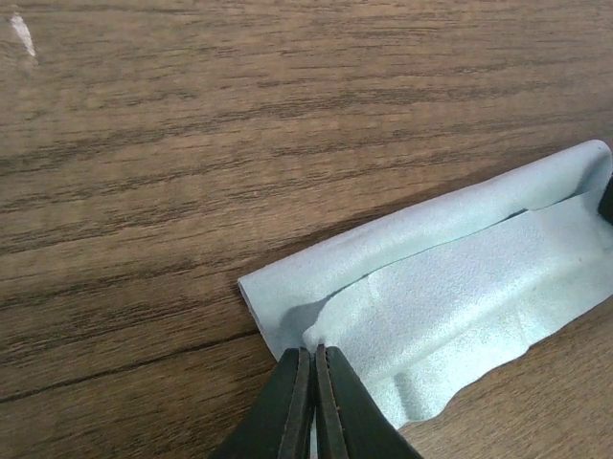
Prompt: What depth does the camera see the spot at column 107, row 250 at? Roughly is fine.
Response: 3 in.

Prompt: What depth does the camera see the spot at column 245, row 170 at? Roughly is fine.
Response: 4 in.

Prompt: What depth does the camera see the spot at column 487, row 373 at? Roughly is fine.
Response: 5 in.

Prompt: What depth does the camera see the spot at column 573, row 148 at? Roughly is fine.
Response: 5 in.

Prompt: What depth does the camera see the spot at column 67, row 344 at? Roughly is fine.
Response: 3 in.

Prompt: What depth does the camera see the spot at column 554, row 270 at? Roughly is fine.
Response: 5 in.

